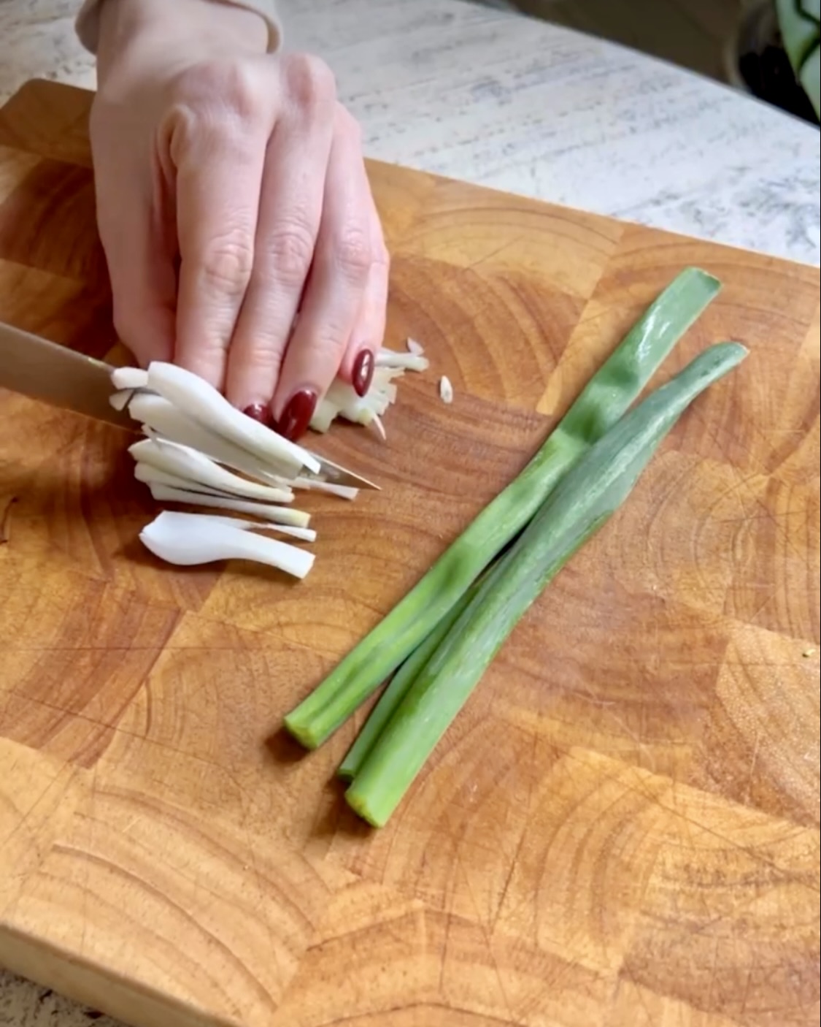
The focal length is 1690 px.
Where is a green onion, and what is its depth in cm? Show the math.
Pixel: (525, 584)
Endpoints: (353, 806), (727, 342)
Size in pixels = sqrt((727 - 353)^2 + (806 - 342)^2) = 596 px
Physical size ≈ 15.6 cm
Distance from the camera = focal length * physical size / size in pixels = 1690 * 15.6 / 596 = 44.2 cm
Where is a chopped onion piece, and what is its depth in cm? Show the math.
Pixel: (220, 544)
Endpoints: (139, 534), (314, 559)
Size in pixels = sqrt((314 - 139)^2 + (559 - 534)^2) = 177 px
Physical size ≈ 4.7 cm
Distance from the camera = focal length * physical size / size in pixels = 1690 * 4.7 / 177 = 44.9 cm
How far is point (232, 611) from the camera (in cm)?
44.2
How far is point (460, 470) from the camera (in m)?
0.475
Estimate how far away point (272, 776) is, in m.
0.416
